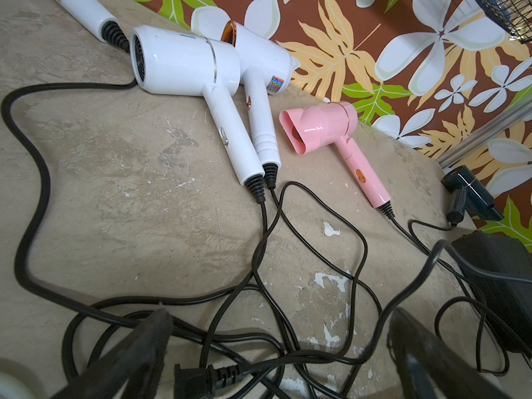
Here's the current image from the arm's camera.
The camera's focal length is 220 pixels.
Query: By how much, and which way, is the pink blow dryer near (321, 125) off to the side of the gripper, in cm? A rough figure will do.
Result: About 6 centimeters to the right.
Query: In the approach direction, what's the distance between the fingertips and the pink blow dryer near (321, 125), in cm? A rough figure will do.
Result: About 29 centimeters along the axis.
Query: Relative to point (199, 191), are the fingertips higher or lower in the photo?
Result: The fingertips are lower in the photo.
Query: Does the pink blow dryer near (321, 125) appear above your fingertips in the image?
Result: Yes.
